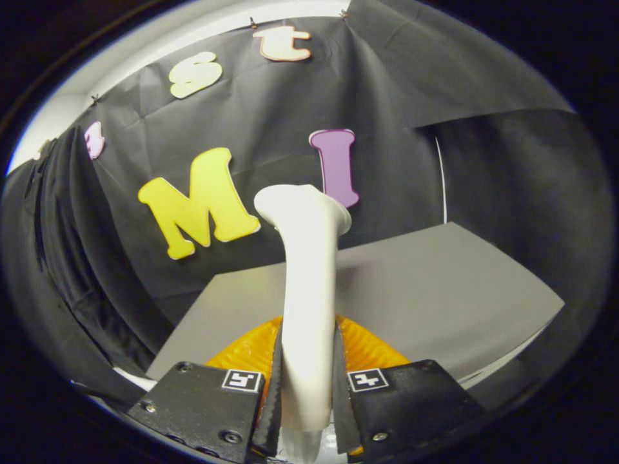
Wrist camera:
Input: In the actual world, the desk @ (440, 290) is how far from the black cloth wall @ (278, 116)? Use a full sentence.
Output: The desk @ (440, 290) and the black cloth wall @ (278, 116) sit about 597 millimeters from each other.
Input: Which sits closer to the camera, the desk @ (440, 290) or the point at (255, 128), in this frame? Use a full sentence.
Output: The nearer to the camera, of the desk @ (440, 290) and the point at (255, 128), is the desk @ (440, 290).
Input: which one closer to camera, the black cloth wall @ (278, 116) or the point at (231, 247)? Use a full sentence.
Output: Between the black cloth wall @ (278, 116) and the point at (231, 247), the one more in the foreground is the black cloth wall @ (278, 116).
Input: please estimate depth for the point at (216, 180)
Use a full sentence.
Output: The z-distance from the camera to the point at (216, 180) is 549 millimeters.
Input: Give me the range from the camera to the point at (289, 160). Use a full sentence.
Output: The picture puts the point at (289, 160) at a depth of 551 millimeters.
Input: Find the distance between the point at (233, 151) and the camera. Use a full sentence.
Output: The point at (233, 151) is at a depth of 526 millimeters.
